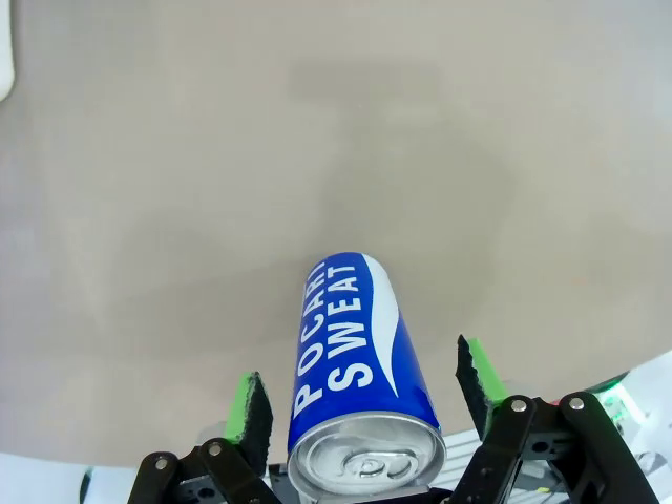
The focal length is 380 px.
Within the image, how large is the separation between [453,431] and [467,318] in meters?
0.110

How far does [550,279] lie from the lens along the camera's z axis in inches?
9.48

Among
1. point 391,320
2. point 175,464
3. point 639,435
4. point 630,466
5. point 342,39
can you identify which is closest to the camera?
point 630,466

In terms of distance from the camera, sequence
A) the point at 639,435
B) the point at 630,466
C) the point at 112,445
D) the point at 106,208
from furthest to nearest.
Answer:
the point at 639,435 → the point at 112,445 → the point at 106,208 → the point at 630,466

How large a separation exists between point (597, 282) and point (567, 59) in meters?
0.163

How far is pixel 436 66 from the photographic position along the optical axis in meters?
0.186

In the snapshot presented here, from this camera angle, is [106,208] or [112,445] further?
[112,445]

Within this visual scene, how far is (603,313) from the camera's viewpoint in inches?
10.06

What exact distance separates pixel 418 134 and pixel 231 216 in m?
0.117

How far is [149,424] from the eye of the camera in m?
0.273

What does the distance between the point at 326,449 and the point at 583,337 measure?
25.6 cm

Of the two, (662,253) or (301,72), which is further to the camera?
(662,253)

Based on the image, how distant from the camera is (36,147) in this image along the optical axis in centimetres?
18.3

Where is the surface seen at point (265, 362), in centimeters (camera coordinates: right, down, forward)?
(-5.4, 6.4, 25.3)

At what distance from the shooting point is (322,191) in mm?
211

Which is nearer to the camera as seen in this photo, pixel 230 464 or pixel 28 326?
pixel 230 464

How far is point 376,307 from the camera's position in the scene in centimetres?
15.8

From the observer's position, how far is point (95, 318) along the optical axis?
9.18 inches

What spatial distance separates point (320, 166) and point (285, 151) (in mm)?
22

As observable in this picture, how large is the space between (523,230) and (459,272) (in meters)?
0.051

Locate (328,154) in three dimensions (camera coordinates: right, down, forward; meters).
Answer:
(-0.009, -0.064, 0.203)

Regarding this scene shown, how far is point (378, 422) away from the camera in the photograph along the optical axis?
0.101 metres

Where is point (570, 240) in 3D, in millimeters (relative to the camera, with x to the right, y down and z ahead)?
(157, -21, 230)
